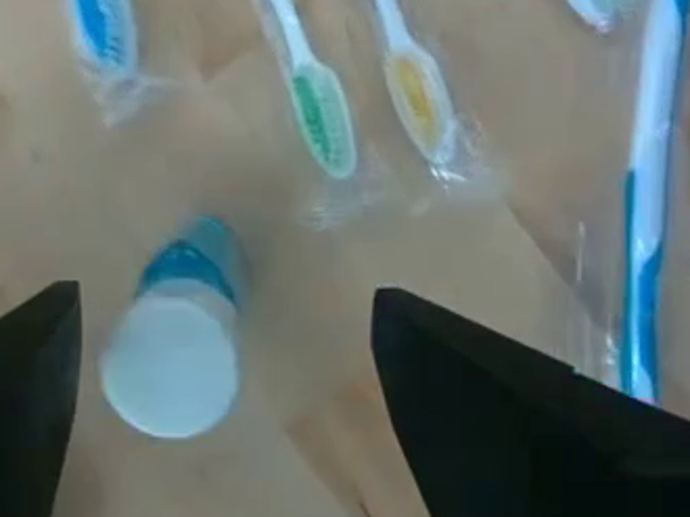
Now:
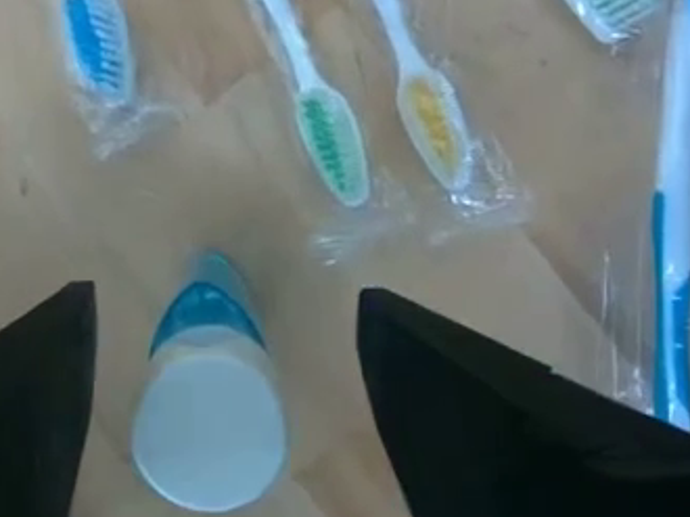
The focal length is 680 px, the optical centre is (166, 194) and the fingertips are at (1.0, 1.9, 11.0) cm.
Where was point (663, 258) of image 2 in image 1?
[633, 233]
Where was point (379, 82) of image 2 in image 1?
[369, 59]
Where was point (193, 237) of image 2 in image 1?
[190, 203]
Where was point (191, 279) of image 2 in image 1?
[177, 238]
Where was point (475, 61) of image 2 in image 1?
[464, 40]
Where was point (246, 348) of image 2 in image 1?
[213, 300]
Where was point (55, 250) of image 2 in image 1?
[63, 212]
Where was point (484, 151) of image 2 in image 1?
[463, 127]
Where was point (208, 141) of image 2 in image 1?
[205, 113]
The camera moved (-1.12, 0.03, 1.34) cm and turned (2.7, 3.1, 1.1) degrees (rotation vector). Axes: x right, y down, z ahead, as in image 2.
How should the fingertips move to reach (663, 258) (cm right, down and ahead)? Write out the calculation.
In image 1: (633, 233)
Lens distortion: small
With the camera's turn undone = (633, 233) rotated by (-2.7, -3.1, -1.1) degrees = (583, 255)
Disparity in x = 583 - 663 = -80 px
Pixels from centre = 583 - 166 = 417 px
Depth = (focal length · move right - pixels from centre · move ahead) / disparity = (680 · (-1.12) - 417 · 1.34) / (-80) = (-761.6 - 558.78) / (-80) = -1320.38 / (-80) = 16.5 cm
Right of the camera = (x - centre x) · depth / focal length = (663 - 166) · 16.5 / 680 = 12.1 cm
Down from the camera = (y - centre y) · depth / focal length = (258 - 194) · 16.5 / 680 = 1.6 cm
From the fingertips = (right, down, depth) - fingertips = (12.1, 1.6, 16.5) - (1.0, 1.9, 11.0) = (11.1, -0.3, 5.5) cm
Between the fingers? no
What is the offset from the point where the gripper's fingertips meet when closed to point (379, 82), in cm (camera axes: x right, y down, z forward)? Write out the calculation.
In image 1: (369, 59)
Lens distortion: small
With the camera's turn undone = (369, 59) rotated by (-2.7, -3.1, -1.1) degrees = (326, 90)
Disparity in x = 326 - 379 = -53 px
Pixels from centre = 326 - 166 = 160 px
Depth = (focal length · move right - pixels from centre · move ahead) / disparity = (680 · (-1.12) - 160 · 1.34) / (-53) = (-761.6 - 214.4) / (-53) = -976 / (-53) = 18.4 cm
Right of the camera = (x - centre x) · depth / focal length = (379 - 166) · 18.4 / 680 = 5.8 cm
Down from the camera = (y - centre y) · depth / focal length = (82 - 194) · 18.4 / 680 = -3.0 cm
From the fingertips = (right, down, depth) - fingertips = (5.8, -3.0, 18.4) - (1.0, 1.9, 11.0) = (4.8, -4.9, 7.4) cm
Between the fingers? no
